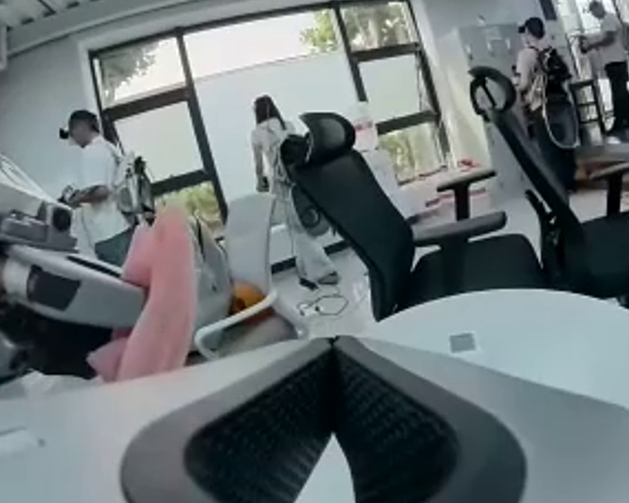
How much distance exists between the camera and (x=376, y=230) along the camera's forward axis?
116.6cm

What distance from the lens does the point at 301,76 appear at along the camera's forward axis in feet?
10.494

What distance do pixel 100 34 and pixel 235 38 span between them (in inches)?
54.70

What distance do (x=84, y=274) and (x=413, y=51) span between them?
4.091 metres

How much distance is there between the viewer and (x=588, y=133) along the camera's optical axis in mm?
3264

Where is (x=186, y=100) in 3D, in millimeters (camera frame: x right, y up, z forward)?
(-1344, 1496, 3066)

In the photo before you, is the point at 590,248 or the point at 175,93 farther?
the point at 175,93

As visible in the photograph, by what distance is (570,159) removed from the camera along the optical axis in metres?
2.605

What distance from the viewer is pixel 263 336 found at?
1.147 m

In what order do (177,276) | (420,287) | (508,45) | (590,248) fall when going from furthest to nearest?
(508,45)
(420,287)
(590,248)
(177,276)

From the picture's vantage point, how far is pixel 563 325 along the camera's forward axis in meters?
0.418

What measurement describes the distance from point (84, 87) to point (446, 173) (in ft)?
12.569

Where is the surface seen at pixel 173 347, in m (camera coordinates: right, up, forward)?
(-0.080, -0.057, 0.188)

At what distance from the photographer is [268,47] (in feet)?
10.091

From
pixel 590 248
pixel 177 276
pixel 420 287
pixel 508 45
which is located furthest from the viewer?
pixel 508 45

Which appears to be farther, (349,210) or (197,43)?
(197,43)

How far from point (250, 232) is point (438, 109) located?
3.214 m

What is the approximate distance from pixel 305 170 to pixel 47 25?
3362 millimetres

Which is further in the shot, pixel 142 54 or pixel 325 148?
pixel 142 54

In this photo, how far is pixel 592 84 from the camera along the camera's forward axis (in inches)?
124.77

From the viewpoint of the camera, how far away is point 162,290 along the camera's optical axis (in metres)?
0.186

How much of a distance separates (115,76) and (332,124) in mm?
3006

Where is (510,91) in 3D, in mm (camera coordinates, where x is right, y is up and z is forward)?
(565, 438, 778)
